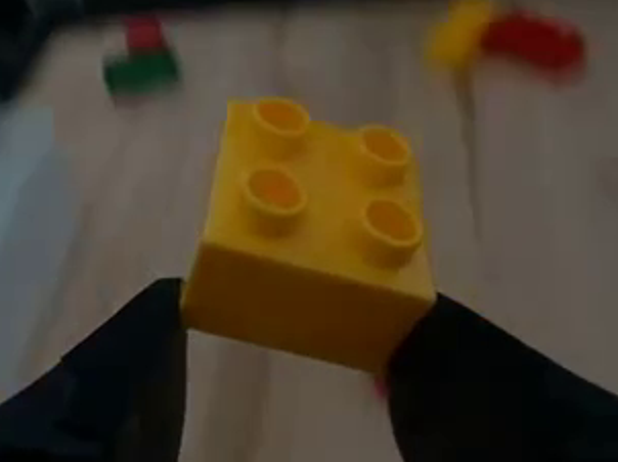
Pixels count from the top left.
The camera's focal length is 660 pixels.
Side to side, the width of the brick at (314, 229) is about 3.0 cm.
